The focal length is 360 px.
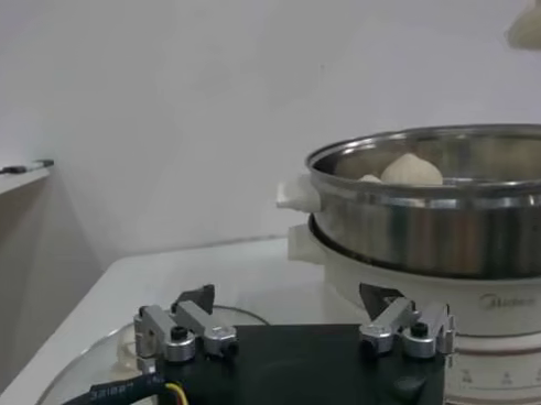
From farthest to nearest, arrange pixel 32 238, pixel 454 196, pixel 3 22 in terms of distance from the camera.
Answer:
1. pixel 32 238
2. pixel 3 22
3. pixel 454 196

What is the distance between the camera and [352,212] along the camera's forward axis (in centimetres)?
31.4

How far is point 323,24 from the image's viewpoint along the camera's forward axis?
0.631 meters

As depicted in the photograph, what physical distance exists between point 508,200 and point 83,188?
2.342ft

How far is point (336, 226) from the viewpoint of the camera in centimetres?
34.2

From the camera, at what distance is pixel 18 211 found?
0.727m

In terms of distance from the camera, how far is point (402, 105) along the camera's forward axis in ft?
2.207

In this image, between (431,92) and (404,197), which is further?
(431,92)

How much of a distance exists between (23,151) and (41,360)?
0.418 m

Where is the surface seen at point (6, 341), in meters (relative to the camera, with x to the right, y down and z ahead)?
(-0.608, 0.320, 0.817)

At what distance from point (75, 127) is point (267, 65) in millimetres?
379

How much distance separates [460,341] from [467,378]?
0.033m

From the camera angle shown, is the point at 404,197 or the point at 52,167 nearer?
the point at 404,197

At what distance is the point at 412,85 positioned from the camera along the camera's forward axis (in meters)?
0.662

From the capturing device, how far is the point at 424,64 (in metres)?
0.650

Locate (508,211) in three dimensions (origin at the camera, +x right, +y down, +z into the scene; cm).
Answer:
(16.4, 0.6, 24.8)

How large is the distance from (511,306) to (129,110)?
2.134 ft

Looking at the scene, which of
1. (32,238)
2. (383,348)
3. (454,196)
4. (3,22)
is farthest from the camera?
(32,238)

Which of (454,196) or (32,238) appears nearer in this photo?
(454,196)

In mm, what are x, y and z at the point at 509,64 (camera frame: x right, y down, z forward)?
(430, -248, 649)

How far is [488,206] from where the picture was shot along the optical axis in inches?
9.81

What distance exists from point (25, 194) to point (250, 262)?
473 millimetres

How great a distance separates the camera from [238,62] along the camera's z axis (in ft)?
2.131
